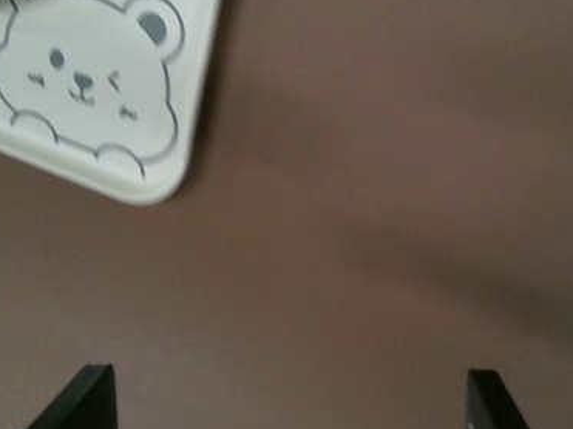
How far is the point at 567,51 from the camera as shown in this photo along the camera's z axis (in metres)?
0.244

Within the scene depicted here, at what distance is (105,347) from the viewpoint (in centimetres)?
40.6

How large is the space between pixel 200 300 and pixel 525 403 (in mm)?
192

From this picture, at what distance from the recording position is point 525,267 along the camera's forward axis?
290 millimetres

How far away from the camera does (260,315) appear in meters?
0.355

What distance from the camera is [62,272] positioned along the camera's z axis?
39.1 cm

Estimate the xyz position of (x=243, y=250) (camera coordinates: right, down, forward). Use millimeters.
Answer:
(-24, 20, 340)

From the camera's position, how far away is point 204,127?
31.7 centimetres

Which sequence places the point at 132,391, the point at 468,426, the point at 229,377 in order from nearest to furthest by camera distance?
1. the point at 468,426
2. the point at 229,377
3. the point at 132,391

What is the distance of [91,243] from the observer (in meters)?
0.374

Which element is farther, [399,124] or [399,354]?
[399,354]

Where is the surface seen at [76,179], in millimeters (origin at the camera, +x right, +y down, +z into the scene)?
(-121, -21, 355)

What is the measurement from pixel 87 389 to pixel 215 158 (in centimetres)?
19.3

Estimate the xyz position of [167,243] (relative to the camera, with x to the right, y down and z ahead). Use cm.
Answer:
(-6.8, 1.6, 35.5)

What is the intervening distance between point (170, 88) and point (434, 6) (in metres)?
0.140

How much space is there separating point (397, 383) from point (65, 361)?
22.6 centimetres

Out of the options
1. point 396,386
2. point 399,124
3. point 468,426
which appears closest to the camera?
point 468,426

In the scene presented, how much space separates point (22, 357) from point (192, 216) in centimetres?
18.5

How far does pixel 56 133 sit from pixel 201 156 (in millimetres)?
88

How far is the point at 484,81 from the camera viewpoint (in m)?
0.261

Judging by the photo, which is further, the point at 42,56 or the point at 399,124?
the point at 42,56

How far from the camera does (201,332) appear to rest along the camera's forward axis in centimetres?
37.5
